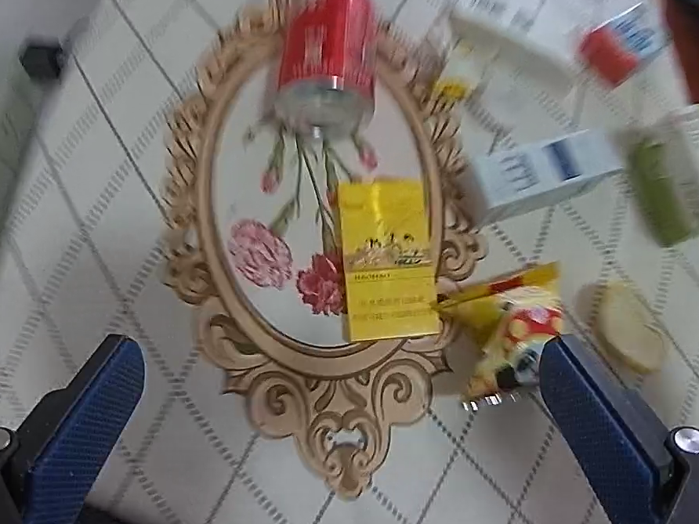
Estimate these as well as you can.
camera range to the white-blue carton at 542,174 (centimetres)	28.7
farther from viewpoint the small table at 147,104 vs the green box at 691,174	small table
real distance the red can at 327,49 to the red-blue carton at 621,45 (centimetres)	25.3
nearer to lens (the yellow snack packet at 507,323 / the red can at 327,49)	yellow snack packet
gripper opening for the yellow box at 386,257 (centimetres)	5.5
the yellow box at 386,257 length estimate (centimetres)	10.0
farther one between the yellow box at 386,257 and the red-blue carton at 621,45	red-blue carton
